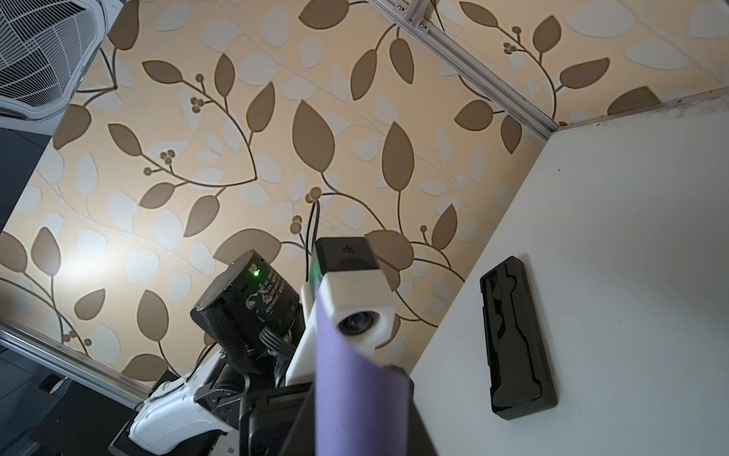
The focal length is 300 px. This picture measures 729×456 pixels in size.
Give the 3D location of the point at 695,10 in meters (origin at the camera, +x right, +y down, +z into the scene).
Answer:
(0.402, -0.248, 0.366)

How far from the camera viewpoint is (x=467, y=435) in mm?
515

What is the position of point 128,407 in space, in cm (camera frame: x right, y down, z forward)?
(-62.7, 44.1, 78.1)

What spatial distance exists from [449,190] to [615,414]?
50.7 cm

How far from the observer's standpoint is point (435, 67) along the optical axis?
2.348ft

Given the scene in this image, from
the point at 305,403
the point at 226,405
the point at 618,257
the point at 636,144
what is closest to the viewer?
the point at 305,403

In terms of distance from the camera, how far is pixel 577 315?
44.4cm

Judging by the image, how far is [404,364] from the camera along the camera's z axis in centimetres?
81.5

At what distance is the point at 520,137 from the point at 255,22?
69.0cm

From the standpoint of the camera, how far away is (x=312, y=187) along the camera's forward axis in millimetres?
716

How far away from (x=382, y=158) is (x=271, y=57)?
13.25 inches

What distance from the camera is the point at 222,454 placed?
41.7 cm

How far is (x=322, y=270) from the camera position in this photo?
0.139m

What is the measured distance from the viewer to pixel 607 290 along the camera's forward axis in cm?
42.1

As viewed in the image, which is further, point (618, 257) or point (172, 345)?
point (172, 345)

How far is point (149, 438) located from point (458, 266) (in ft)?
2.237
